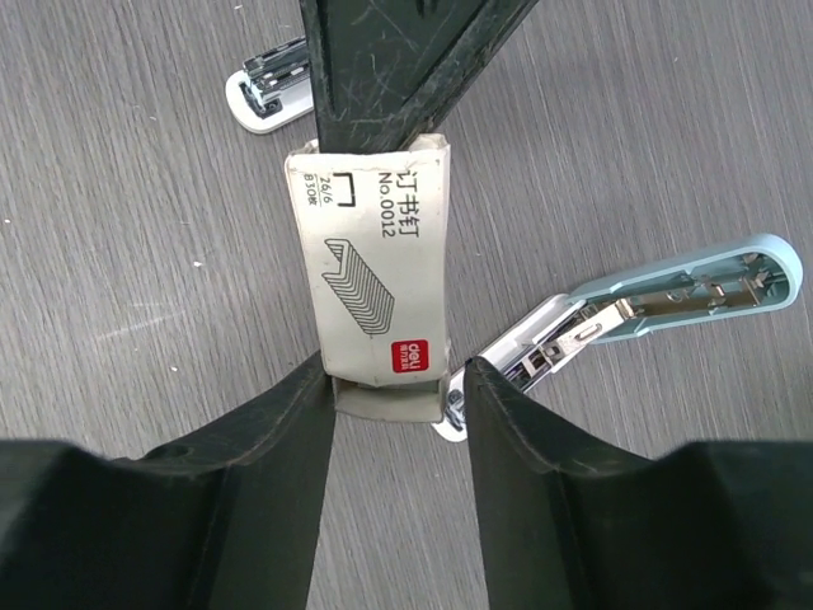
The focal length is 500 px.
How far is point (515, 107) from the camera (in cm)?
28.2
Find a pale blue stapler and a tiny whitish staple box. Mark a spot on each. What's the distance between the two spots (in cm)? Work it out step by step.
Pale blue stapler: pixel (750, 276), depth ≈ 19.1 cm
Tiny whitish staple box: pixel (371, 212), depth ≈ 9.8 cm
Difference in the image plane ≈ 14.0 cm
Depth difference = 19.1 - 9.8 = 9.3 cm
Total distance = √(difference in the image plane² + depth difference²) = √(14.0² + 9.3²) = 16.8 cm
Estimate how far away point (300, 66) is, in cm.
22.9
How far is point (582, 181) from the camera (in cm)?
29.3
